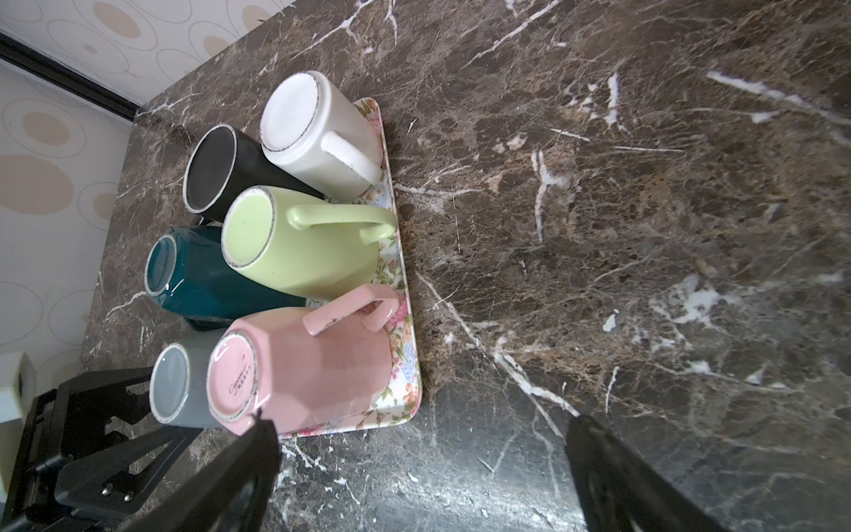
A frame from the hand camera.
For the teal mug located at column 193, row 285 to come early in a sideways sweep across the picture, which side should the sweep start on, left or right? left
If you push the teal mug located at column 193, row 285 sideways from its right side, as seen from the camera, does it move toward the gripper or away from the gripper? away from the gripper
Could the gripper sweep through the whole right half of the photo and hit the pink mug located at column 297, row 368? no
